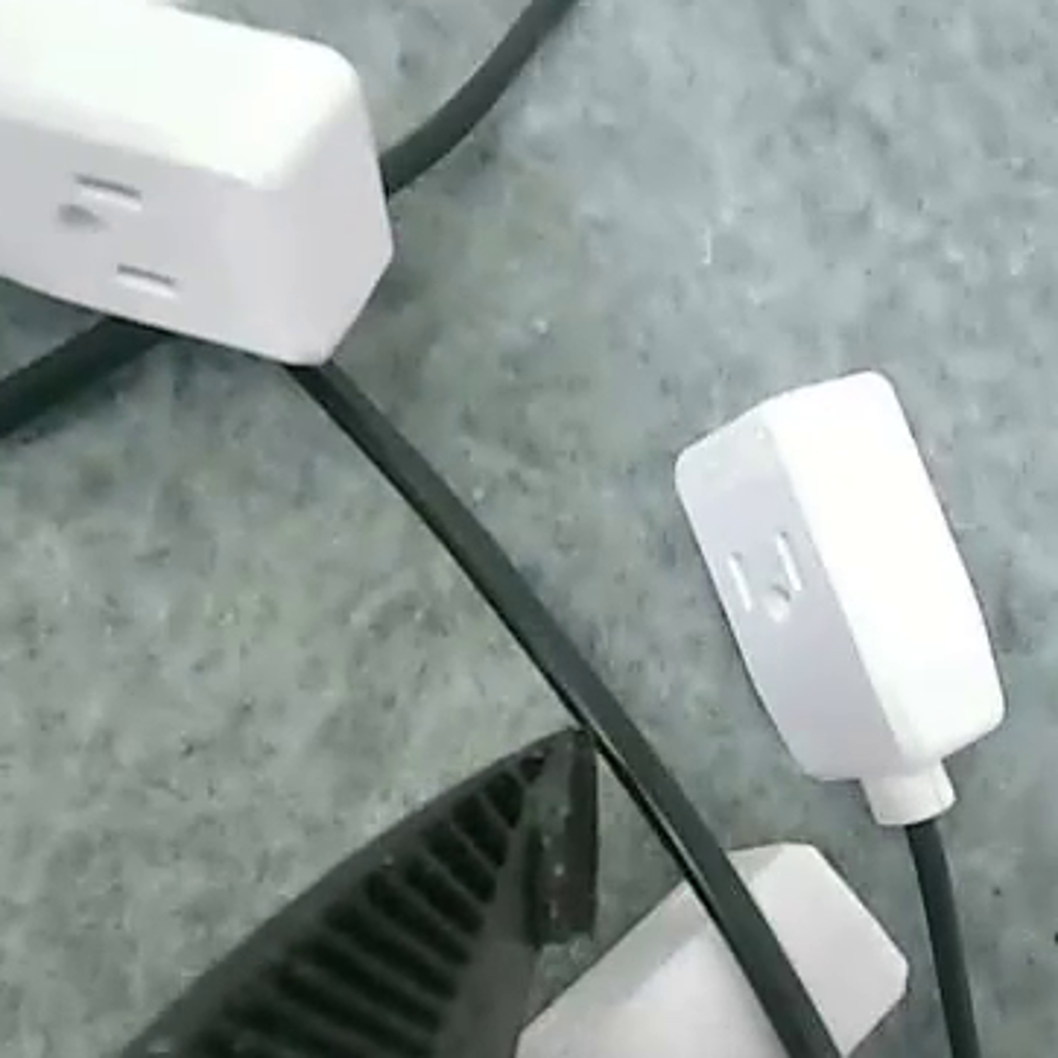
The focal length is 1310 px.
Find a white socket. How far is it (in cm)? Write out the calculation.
Location: (843, 574)
Opposite edges: (769, 399), (935, 817)
Size in the image = sqrt((935 - 769)^2 + (817 - 399)^2) = 450 px
Actual size ≈ 5.8 cm
Distance = focal length * actual size / size in the image = 1310 * 5.8 / 450 = 16.9 cm
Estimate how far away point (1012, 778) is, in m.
0.195
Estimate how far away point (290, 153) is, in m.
0.126
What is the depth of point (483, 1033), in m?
0.098
